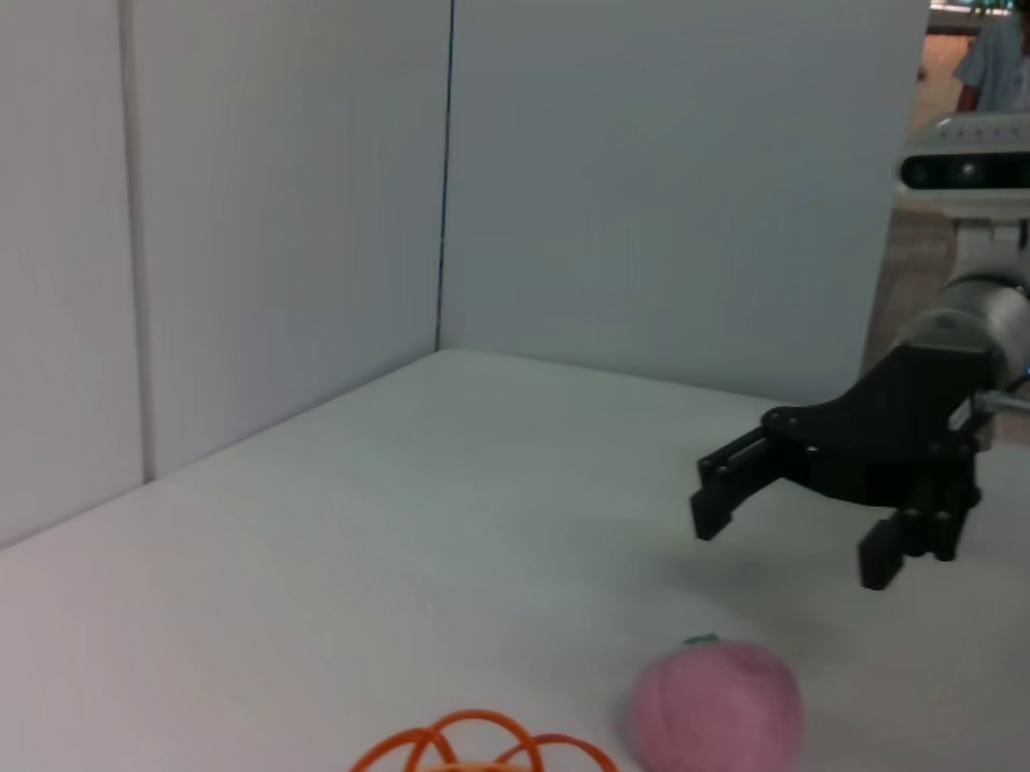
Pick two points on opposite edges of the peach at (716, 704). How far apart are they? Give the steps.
True size ≈ 6.7 cm
Opposite edges: (628, 704), (802, 704)
Size in the image = 802 − 628 = 174 px
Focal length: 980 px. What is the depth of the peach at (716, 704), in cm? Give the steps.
Distance from the camera = focal length × true size / size in the image = 980 × 6.7 / 174 = 37.7 cm
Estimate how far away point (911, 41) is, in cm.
78.9
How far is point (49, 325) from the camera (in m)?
0.537
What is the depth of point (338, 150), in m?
0.762
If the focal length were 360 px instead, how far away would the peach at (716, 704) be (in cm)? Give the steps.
Distance from the camera = focal length × true size / size in the image = 360 × 6.7 / 174 = 13.9 cm
